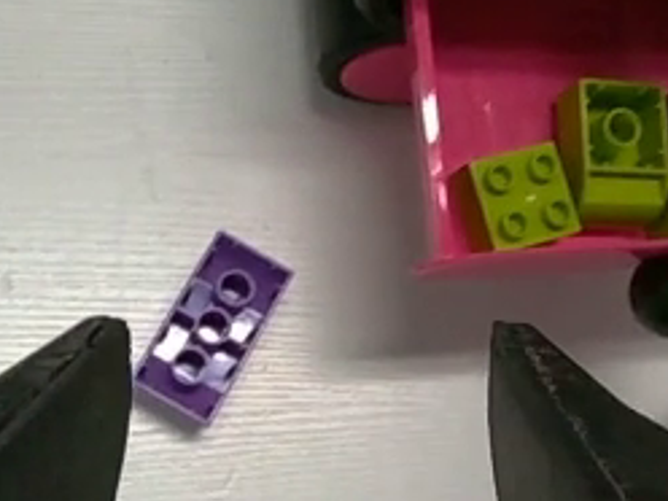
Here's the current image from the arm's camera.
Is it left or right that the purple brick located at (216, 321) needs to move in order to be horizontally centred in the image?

right

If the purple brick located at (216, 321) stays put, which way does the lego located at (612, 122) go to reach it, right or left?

left

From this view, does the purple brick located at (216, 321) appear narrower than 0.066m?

Yes.

